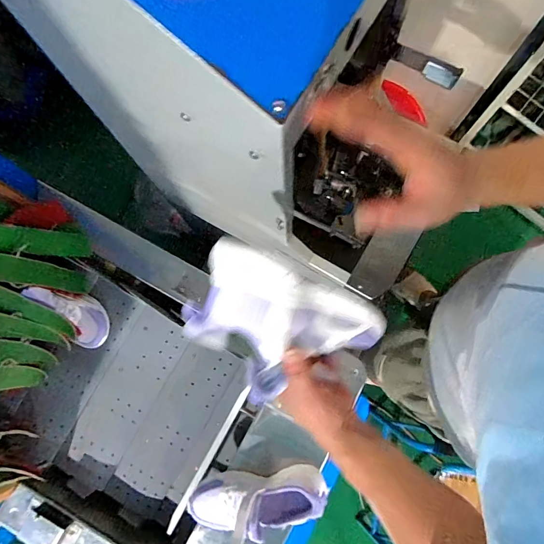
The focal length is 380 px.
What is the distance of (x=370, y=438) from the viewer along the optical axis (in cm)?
42.3

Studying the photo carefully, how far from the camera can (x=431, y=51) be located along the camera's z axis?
1.150m

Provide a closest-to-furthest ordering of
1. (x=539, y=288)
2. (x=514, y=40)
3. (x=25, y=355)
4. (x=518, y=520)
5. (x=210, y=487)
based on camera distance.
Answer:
1. (x=518, y=520)
2. (x=539, y=288)
3. (x=210, y=487)
4. (x=25, y=355)
5. (x=514, y=40)

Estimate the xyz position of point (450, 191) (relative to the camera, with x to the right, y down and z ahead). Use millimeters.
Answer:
(166, -73, 344)

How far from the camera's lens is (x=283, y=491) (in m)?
0.626

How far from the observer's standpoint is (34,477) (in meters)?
0.735

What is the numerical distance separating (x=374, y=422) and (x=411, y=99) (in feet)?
3.816

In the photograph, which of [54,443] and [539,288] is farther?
[54,443]

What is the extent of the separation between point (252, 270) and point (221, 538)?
60.1cm

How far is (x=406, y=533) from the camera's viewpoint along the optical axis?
0.377 metres

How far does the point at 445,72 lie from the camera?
60.8 cm

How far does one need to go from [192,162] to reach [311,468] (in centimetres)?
59.2

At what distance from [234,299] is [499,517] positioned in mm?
268

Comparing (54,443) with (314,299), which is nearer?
(314,299)

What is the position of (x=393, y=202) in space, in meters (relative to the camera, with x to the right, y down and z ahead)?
(0.109, -0.061, 0.331)

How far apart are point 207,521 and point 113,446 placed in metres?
0.266

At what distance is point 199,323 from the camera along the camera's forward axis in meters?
0.373

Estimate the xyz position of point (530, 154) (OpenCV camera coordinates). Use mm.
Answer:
(258, -116, 366)

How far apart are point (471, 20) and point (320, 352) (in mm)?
1082

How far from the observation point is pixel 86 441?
0.797 meters

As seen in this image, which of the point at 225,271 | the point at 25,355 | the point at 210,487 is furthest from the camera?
the point at 25,355

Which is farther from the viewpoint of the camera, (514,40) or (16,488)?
(514,40)

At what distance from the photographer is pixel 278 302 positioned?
396mm
